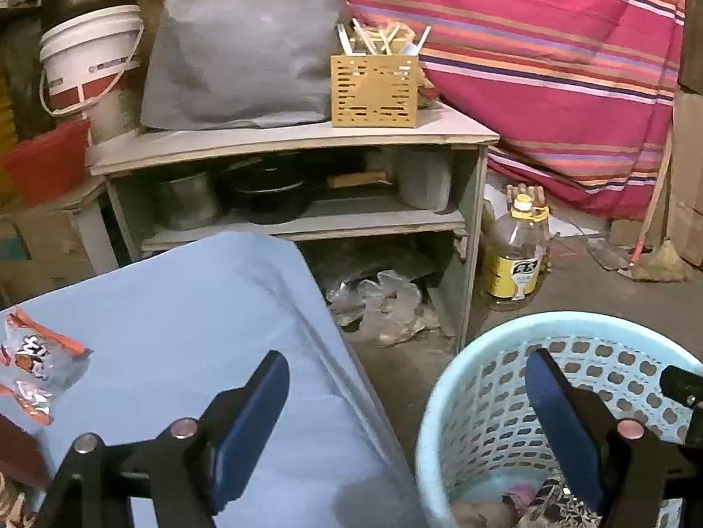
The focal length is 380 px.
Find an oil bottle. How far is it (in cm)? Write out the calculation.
Location: (517, 237)
Edge pixels: (508, 309), (521, 193)
Size in pixels = √((521 - 508)² + (309 - 193)²) = 117 px
True size ≈ 33.6 cm
Depth = focal length × true size / size in pixels = 380 × 33.6 / 117 = 109.1 cm
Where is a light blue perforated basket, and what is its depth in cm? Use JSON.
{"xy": [480, 441], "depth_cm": 32.5}
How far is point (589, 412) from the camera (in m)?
0.079
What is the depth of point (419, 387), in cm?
83.8
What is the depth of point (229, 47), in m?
0.570
